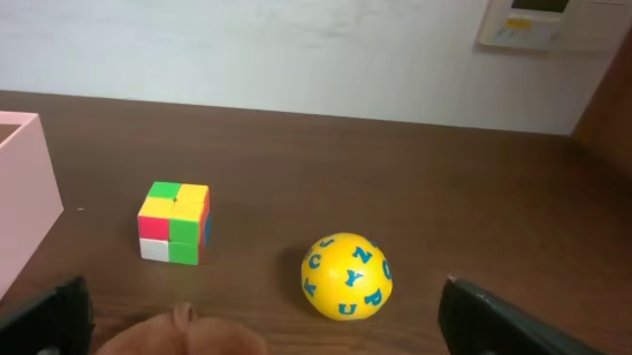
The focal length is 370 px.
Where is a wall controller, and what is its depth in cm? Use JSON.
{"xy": [551, 12], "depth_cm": 53.9}
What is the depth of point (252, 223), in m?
0.378
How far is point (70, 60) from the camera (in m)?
0.584
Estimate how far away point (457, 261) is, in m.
0.357
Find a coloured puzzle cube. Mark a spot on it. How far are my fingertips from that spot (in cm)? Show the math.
Where the fingertips would meet: at (269, 296), depth ~ 9.5 cm
Coloured puzzle cube: at (175, 210), depth ~ 30.3 cm
Ahead = object depth - fingertip depth = 30.3 - 9.5 = 20.8 cm
Right of the fingertips ~ -7.7 cm
Down from the fingertips ~ 0.7 cm
Straight-line distance = sqrt(ahead**2 + right**2 + down**2) = sqrt(20.8**2 + (-7.7)**2 + 0.7**2) = 22.2 cm
